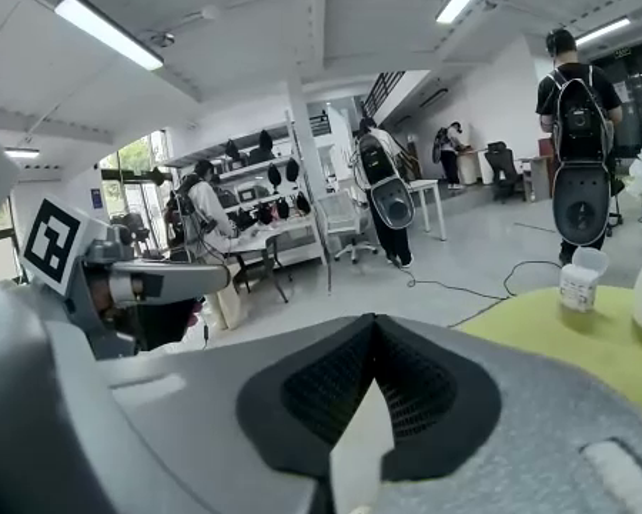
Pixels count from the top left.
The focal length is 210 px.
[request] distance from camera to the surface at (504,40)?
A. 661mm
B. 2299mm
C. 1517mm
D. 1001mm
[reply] C
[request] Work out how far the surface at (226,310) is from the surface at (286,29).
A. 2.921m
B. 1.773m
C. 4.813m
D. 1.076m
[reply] A
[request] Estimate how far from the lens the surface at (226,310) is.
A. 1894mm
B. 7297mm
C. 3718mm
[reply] A
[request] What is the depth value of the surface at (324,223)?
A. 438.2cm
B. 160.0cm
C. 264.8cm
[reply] C
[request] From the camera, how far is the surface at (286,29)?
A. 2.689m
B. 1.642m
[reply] B
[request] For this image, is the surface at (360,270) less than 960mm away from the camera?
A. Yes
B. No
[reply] B
